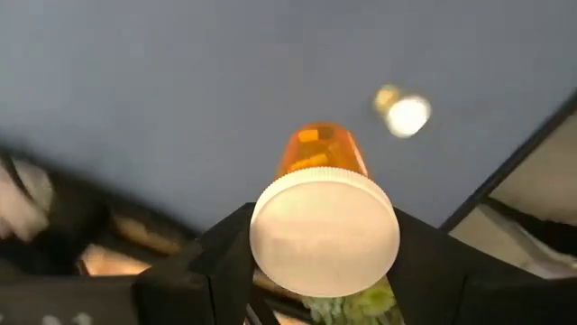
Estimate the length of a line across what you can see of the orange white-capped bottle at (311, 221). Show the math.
Actual span ≈ 4.3 cm
Opposite edges: (253, 256), (376, 183)
Span in the image = √((376 − 253)² + (256 − 183)²) = 143 px
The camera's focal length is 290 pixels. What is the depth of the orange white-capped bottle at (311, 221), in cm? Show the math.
Distance = focal length × actual span / span in the image = 290 × 4.3 / 143 = 8.7 cm
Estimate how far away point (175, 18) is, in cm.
23.9
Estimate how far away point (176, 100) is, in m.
0.27
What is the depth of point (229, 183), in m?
0.31
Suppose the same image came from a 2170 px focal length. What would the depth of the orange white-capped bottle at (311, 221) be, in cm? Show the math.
Distance = focal length × actual span / span in the image = 2170 × 4.3 / 143 = 65.3 cm
